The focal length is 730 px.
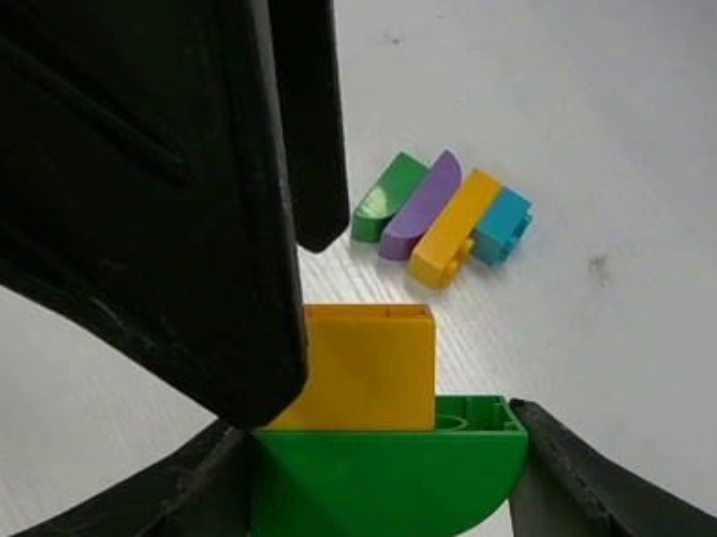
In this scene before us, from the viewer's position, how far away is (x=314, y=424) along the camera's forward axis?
0.398 feet

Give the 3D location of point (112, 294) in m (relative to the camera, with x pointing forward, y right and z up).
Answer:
(0.089, -0.030, -0.003)

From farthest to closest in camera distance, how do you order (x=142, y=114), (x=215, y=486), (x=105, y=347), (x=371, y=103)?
(x=371, y=103), (x=105, y=347), (x=215, y=486), (x=142, y=114)

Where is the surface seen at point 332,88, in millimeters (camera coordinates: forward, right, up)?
(158, -5, 38)

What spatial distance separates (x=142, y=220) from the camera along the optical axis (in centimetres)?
8.5

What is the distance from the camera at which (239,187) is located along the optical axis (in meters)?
0.083

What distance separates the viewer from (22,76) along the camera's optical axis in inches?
3.01

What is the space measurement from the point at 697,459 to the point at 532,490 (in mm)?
312

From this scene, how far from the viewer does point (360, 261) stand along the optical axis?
41.1 centimetres

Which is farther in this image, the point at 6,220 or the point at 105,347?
the point at 105,347

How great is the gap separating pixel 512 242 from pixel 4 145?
0.334 meters

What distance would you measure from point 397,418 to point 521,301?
29.8 cm

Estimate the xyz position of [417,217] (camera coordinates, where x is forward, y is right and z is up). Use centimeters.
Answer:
(38.9, 3.2, 2.7)

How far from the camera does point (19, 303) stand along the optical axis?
39.1 centimetres

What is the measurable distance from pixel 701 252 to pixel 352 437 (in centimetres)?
36.9

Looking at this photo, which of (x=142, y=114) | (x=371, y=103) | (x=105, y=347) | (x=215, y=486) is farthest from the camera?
(x=371, y=103)

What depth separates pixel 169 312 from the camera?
90 mm

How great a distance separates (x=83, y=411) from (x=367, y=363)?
0.294m

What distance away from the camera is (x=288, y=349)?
0.304 feet

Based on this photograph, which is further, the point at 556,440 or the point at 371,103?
the point at 371,103

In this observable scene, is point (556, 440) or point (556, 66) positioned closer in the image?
point (556, 440)

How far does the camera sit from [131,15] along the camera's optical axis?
76mm
